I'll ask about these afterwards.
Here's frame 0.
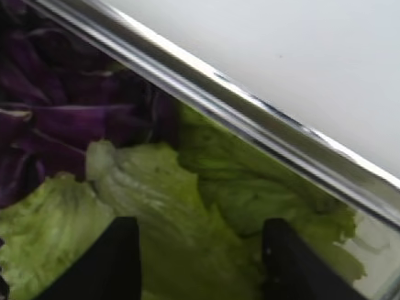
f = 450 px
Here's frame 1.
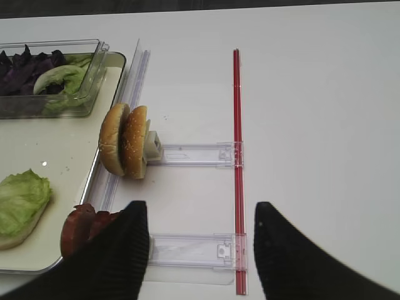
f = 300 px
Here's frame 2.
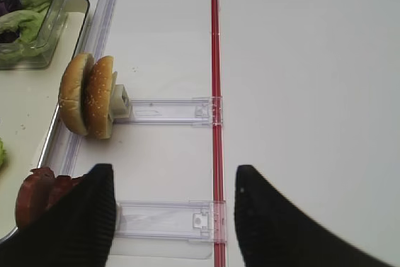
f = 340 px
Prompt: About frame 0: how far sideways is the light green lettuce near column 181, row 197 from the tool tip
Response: left: 0.5 cm

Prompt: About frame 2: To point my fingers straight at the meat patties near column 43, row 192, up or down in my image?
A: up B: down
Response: B

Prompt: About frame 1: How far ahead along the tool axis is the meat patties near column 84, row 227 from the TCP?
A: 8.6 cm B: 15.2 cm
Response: B

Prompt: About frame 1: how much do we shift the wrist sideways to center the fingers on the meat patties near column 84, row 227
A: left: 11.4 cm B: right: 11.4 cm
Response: A

